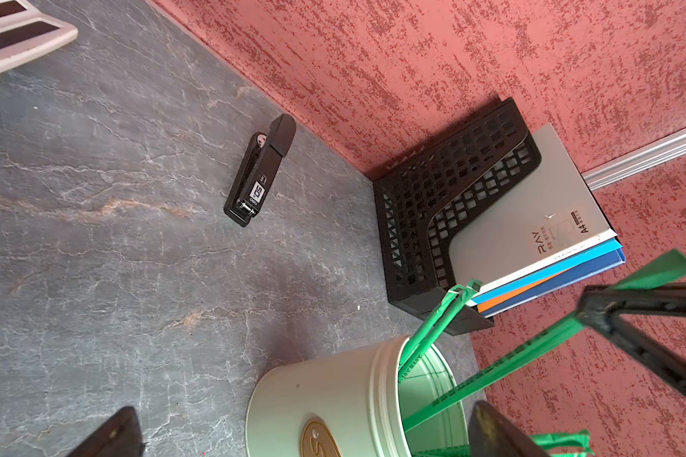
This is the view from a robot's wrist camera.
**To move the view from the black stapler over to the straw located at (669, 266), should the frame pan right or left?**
right

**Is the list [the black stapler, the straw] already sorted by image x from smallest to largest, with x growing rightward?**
yes

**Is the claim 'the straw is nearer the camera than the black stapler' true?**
yes

